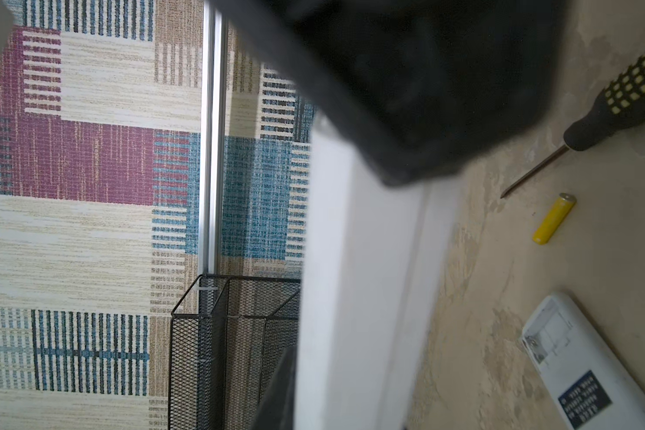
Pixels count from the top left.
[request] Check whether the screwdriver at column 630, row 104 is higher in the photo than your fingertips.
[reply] Yes.
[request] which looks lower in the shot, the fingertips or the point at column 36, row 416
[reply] The point at column 36, row 416 is lower in the shot.
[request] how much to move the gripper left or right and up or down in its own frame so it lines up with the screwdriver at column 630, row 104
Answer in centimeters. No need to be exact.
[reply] Shift 17 centimeters right and 6 centimeters up.
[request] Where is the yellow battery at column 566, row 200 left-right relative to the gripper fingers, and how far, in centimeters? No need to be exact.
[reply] I'd say 18 centimeters right.
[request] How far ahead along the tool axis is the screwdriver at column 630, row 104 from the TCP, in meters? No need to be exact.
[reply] That'd be 0.10 meters.
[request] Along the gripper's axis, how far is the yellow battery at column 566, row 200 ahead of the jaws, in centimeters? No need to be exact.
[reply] Something like 13 centimeters.
